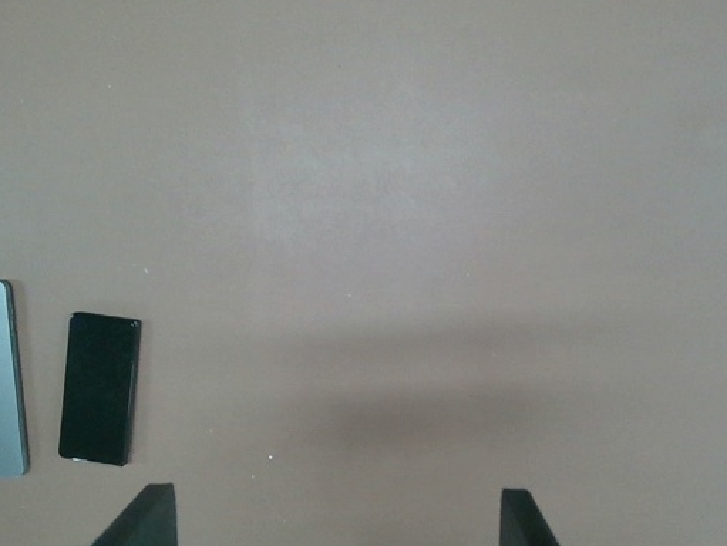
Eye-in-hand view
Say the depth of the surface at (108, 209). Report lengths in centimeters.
57.3

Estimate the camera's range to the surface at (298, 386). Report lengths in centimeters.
57.3

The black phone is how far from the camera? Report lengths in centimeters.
57.2

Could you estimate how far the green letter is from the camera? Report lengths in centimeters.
no green letter visible

